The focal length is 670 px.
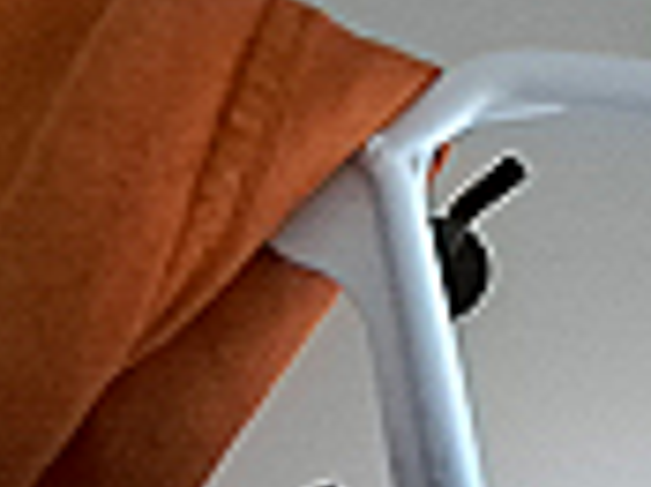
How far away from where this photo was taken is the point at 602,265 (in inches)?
11.53

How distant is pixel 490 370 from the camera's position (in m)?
0.283

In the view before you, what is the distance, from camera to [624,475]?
0.906ft

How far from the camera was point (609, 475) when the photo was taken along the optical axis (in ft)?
0.906

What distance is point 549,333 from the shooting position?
28.7cm

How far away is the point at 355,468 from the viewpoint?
0.274 m

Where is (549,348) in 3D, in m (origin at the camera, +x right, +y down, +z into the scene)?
(0.089, 0.042, 0.286)

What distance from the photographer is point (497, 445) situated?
276 mm

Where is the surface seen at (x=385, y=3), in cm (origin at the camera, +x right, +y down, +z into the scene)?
(2.8, -11.4, 32.5)

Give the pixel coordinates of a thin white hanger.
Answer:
(422, 318)

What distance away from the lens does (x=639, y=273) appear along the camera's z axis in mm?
293
